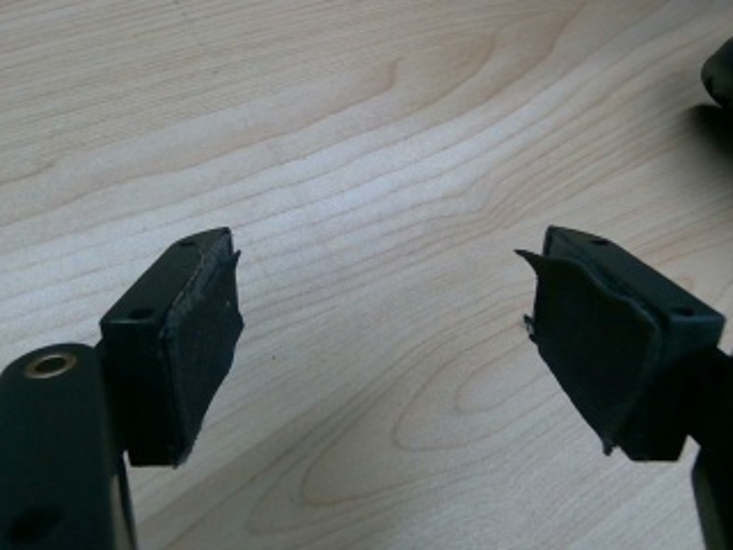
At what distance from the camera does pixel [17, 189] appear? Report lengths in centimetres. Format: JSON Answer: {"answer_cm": 15.5}
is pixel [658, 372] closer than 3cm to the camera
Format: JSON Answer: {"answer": false}
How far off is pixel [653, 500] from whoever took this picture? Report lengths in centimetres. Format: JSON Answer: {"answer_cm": 14.8}
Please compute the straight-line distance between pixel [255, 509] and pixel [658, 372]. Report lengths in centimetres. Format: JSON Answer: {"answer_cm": 10.3}
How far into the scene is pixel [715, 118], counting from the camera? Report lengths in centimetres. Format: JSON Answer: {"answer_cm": 22.2}
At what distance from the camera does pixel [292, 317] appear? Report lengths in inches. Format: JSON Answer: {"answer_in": 6.0}
